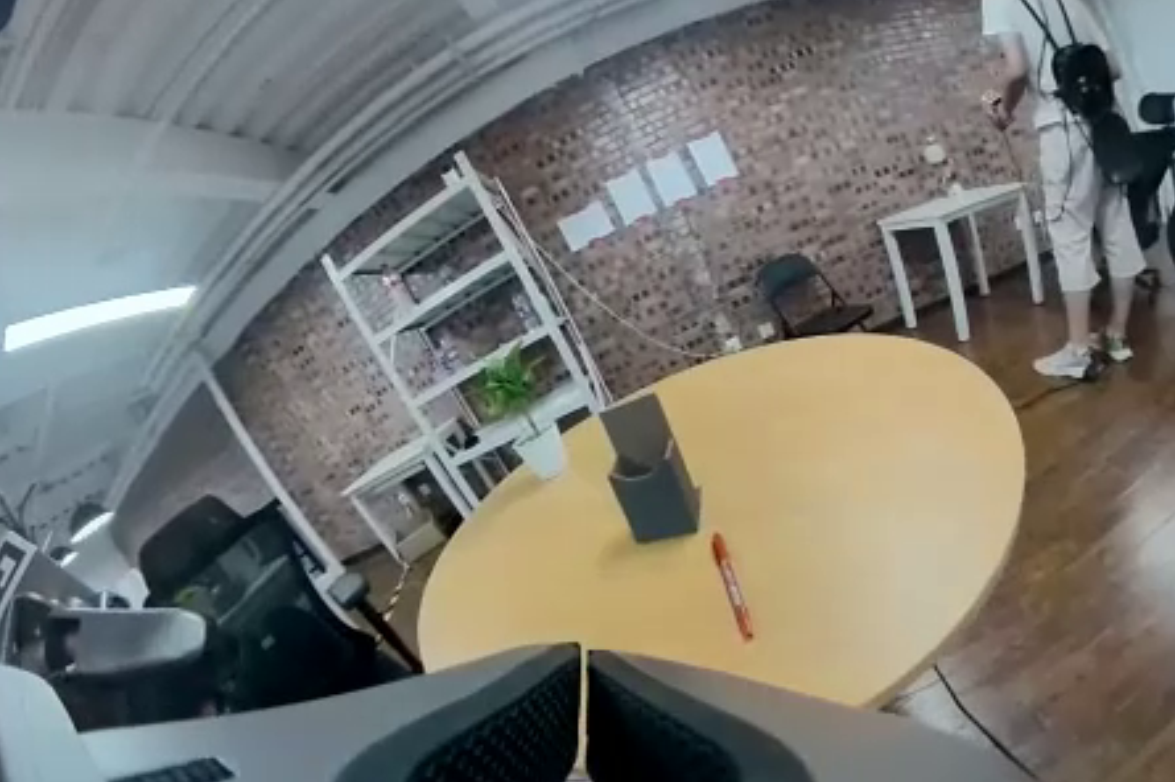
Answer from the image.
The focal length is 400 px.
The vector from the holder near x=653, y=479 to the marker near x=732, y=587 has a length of 15 centimeters.
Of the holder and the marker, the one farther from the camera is the holder.
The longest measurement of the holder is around 18 centimeters.
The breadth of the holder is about 9 centimeters.
